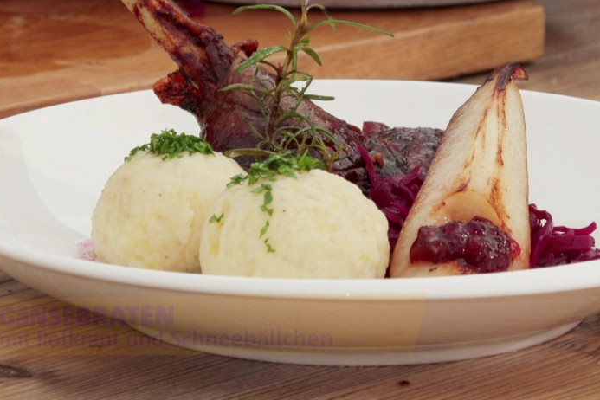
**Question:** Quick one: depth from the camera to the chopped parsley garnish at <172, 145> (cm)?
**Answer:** Estimated at 58 cm.

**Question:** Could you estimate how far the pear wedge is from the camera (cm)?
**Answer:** I'd say 58 cm.

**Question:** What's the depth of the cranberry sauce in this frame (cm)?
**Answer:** The depth is 55 cm.

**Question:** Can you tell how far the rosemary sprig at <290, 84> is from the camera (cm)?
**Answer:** Looks like 62 cm.

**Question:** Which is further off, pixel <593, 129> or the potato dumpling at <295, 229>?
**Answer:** Farther: pixel <593, 129>

